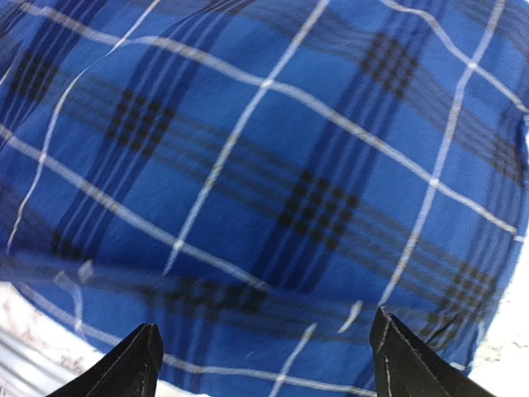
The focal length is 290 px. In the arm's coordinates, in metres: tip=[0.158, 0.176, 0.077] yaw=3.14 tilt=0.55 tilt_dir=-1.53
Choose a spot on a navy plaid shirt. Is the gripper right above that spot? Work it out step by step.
Navy plaid shirt: pixel (235, 174)
Where the gripper would land: (262, 297)
Gap right in the picture ≈ -0.014 m
Gap up in the picture ≈ 0.070 m
Picture right, in the arm's axes = (cos(yaw), sin(yaw)) = (cos(3.14), sin(3.14)) = (-1.000, 0.002)
Picture up, in the arm's axes = (-sin(yaw), cos(yaw)) = (-0.002, -1.000)
Move = gap right × picture right + gap up × picture up = -0.014 × (-1.000, 0.002) + 0.070 × (-0.002, -1.000) = (0.014, -0.070) m
New position = tip + move = (0.158, 0.176) + (0.014, -0.070) = (0.172, 0.106) m
Length of the move = √(0.014² + (-0.070)²) = 0.071 m
Lined up (within 0.02 m)? 0.071 ≥ 0.02, so no
